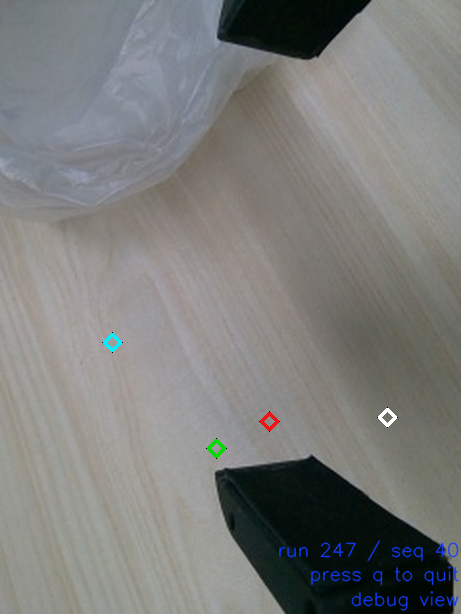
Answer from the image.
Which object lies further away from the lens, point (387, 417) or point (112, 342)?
point (112, 342)
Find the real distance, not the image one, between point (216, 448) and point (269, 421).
2.3cm
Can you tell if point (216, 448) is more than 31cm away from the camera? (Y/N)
N
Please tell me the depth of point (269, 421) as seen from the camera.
15.2cm
